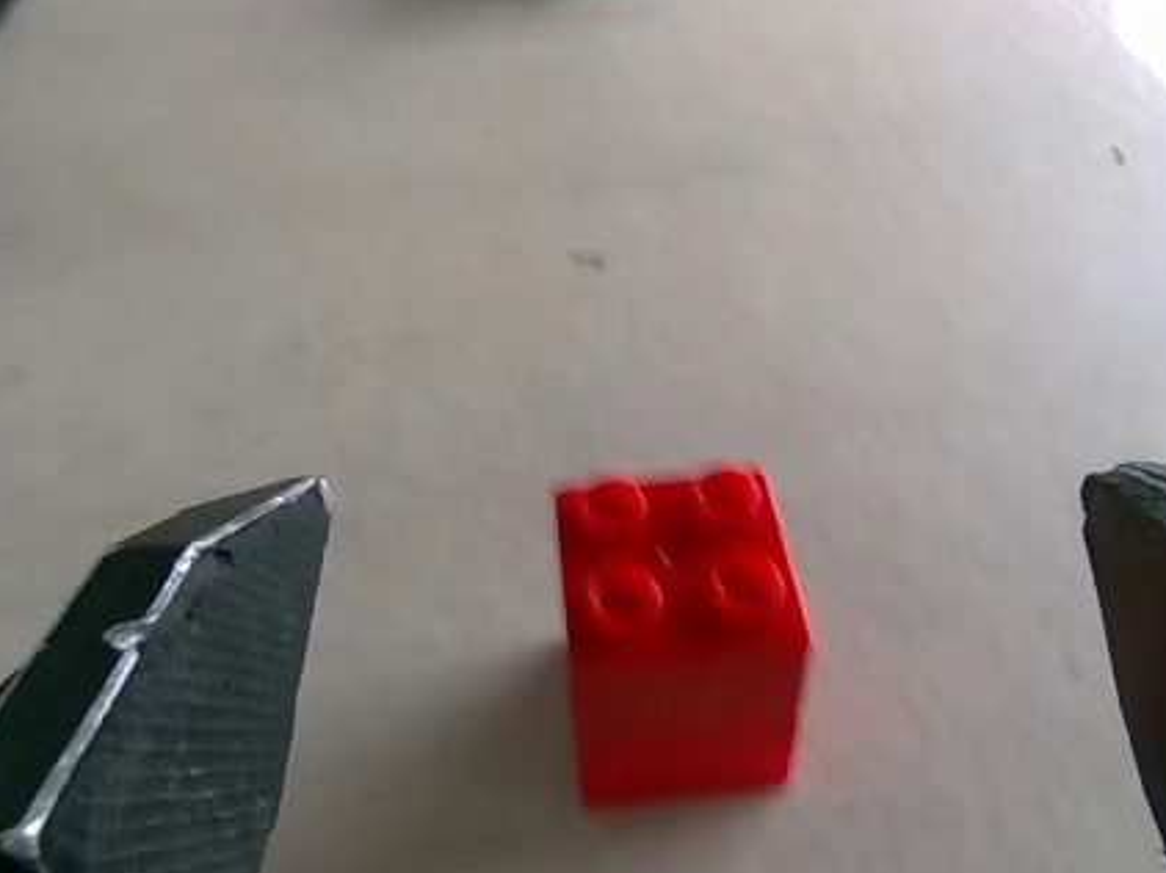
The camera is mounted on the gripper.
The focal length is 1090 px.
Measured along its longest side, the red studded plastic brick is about 1.8 in.
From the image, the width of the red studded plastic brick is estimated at 1.2 in.
